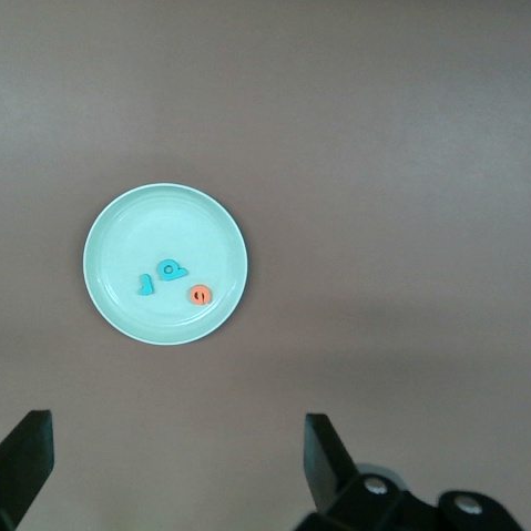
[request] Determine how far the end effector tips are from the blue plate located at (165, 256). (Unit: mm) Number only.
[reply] 382
